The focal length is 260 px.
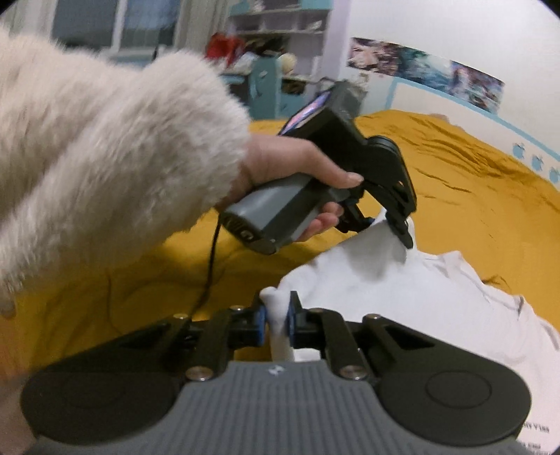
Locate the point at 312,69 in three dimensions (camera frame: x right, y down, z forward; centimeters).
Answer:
(28.2, -135.3, 182.2)

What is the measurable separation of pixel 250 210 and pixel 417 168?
94.3 cm

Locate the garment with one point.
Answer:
[420,298]

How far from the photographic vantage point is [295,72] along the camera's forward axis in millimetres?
1905

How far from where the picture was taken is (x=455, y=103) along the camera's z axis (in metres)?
1.394

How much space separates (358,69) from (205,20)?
1.700 m

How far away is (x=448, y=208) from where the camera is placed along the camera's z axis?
575 mm

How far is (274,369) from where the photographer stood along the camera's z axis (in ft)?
0.197

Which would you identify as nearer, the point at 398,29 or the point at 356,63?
the point at 398,29

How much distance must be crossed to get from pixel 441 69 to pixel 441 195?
1509mm

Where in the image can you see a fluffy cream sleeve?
(104, 157)

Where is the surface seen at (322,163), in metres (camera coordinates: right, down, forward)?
(0.032, -0.052, 0.187)

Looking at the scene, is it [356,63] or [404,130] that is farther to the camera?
[356,63]

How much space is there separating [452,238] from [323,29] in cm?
204.1

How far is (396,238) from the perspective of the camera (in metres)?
0.301

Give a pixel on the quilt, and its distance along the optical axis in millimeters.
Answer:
[472, 182], 964 millimeters

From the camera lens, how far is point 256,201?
0.555ft

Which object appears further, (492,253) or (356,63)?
(356,63)

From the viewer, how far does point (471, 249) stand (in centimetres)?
40.2

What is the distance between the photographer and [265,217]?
0.165 m

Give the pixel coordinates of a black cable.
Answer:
(209, 265)
